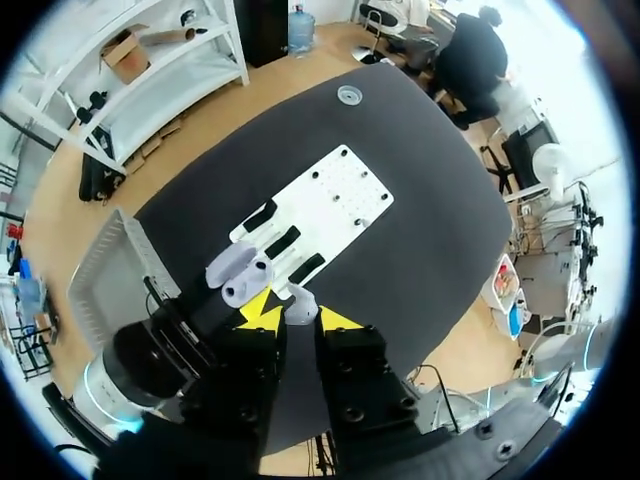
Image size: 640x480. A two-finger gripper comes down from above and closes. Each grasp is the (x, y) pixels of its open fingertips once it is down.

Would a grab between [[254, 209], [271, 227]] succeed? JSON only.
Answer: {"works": true}

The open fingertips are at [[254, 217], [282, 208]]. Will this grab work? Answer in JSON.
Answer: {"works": false, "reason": "finger_hits_object"}

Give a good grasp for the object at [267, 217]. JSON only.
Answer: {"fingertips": [[254, 210], [269, 227]]}

